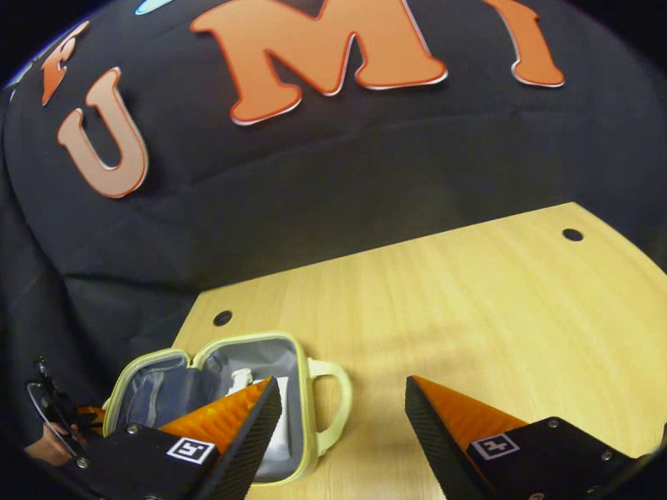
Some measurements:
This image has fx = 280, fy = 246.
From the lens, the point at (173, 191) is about 18.1 in away.
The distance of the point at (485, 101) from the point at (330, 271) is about 21.0 in.
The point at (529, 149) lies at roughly 17.1 in from the camera.
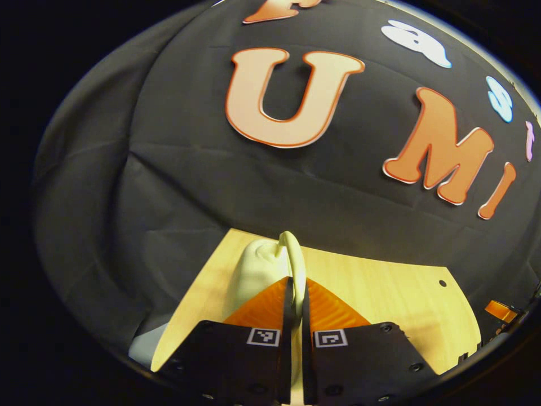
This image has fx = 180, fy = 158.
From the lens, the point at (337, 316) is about 3.2 in away.
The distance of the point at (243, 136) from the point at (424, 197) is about 21.4 in.
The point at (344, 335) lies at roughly 2.2 in from the camera.
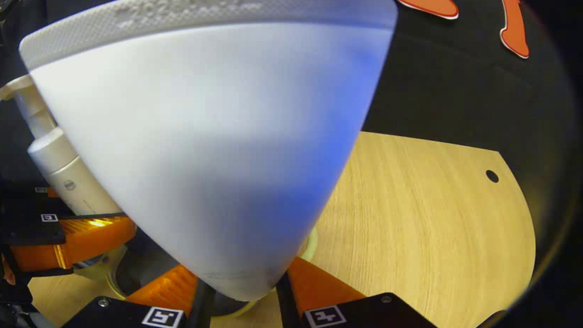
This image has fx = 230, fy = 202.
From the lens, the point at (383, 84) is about 18.4 in away.
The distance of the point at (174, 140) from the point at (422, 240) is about 17.6 in.
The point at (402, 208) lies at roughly 16.1 in from the camera.
